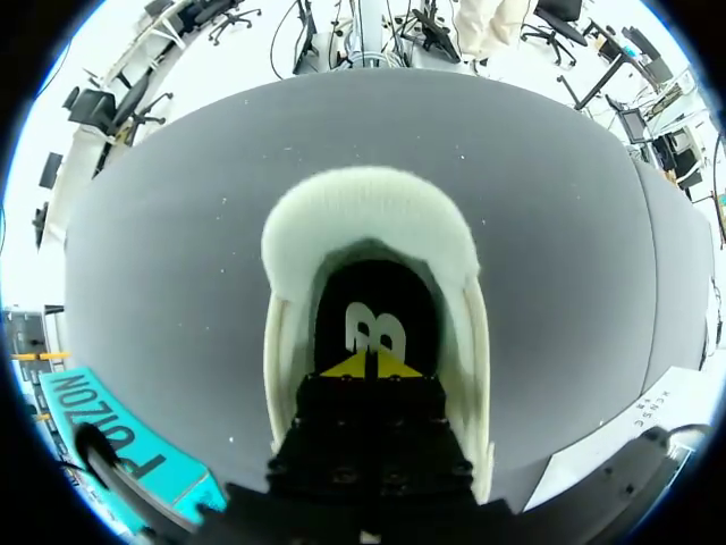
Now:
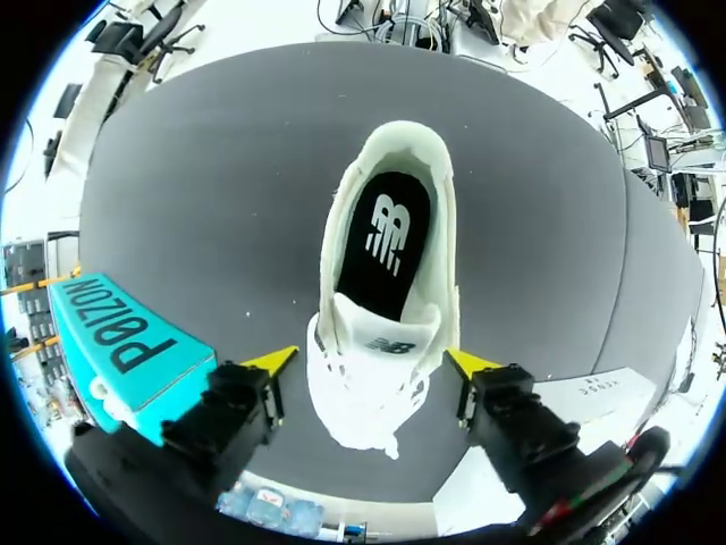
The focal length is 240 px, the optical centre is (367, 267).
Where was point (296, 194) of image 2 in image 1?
[255, 294]
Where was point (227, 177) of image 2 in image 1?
[178, 276]
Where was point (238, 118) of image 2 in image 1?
[181, 199]
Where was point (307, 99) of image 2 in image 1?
[252, 161]
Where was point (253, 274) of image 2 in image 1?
[228, 394]
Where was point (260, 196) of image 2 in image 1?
[215, 300]
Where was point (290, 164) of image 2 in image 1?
[242, 253]
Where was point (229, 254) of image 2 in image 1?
[198, 370]
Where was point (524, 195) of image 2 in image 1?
[549, 229]
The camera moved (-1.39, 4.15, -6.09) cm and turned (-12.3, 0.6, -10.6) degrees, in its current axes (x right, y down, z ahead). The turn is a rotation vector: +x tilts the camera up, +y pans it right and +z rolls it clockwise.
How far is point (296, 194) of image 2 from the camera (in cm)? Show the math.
In image 1: (255, 294)
Lens distortion: too large to triangulate
Depth ≈ 22.3 cm
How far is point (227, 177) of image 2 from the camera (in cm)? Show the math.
In image 1: (178, 276)
Lens distortion: too large to triangulate
Depth ≈ 22.6 cm
